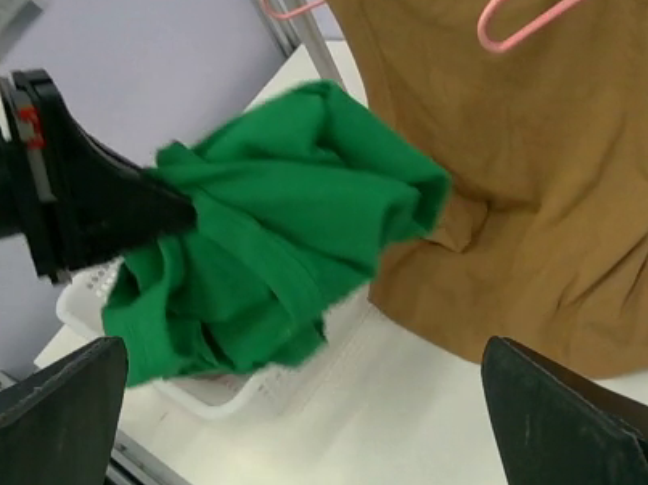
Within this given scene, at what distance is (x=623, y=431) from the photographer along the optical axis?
0.09 m

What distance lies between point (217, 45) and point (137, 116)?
19.2 cm

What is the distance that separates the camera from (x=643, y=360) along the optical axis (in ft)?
1.72

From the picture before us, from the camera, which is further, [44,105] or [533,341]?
[533,341]

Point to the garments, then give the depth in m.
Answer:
[272,267], 0.371 m

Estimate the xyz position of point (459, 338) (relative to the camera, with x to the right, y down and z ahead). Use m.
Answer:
(0.132, 0.094, 0.614)

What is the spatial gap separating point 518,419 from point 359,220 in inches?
10.32

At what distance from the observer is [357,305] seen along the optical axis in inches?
27.31

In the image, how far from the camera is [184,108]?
103.6cm

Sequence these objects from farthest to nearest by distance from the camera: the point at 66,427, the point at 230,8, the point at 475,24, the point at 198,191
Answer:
the point at 230,8 → the point at 475,24 → the point at 198,191 → the point at 66,427

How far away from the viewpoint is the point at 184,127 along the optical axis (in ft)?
3.43

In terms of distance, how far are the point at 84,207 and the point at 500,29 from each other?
0.39 meters

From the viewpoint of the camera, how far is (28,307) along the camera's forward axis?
912mm

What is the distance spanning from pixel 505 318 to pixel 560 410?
51.8 centimetres

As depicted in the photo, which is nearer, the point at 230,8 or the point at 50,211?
the point at 50,211

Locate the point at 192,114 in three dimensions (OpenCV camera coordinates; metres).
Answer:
(-0.220, -0.212, 1.053)

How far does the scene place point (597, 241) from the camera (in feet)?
1.91

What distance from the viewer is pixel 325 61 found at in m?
0.77
